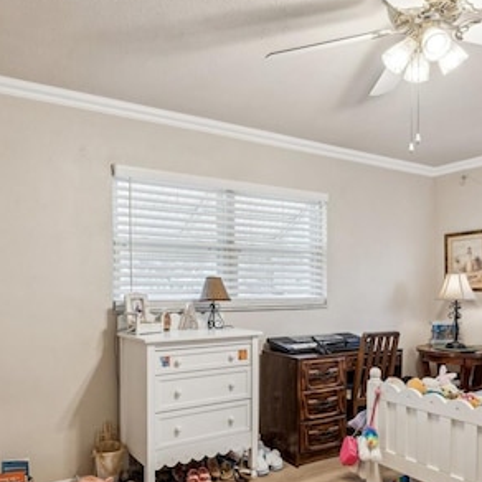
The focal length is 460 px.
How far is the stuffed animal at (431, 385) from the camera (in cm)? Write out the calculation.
Opposite edges: (406, 382), (458, 382)
Physical size ≈ 28.3 cm
Size in the image = 458 - 406 = 52 px
Depth = focal length × physical size / size in the image = 460 × 28.3 / 52 = 250.3 cm
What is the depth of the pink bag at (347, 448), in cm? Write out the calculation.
Opposite edges: (349, 434), (349, 466)
Physical size ≈ 18.2 cm
Size in the image = 466 - 434 = 32 px
Depth = focal length × physical size / size in the image = 460 × 18.2 / 32 = 261.6 cm
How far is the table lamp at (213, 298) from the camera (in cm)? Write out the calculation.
Opposite edges: (209, 275), (222, 327)
Physical size ≈ 35.5 cm
Size in the image = √((222 - 209)² + (327 - 275)²) = 54 px
Depth = focal length × physical size / size in the image = 460 × 35.5 / 54 = 302.4 cm
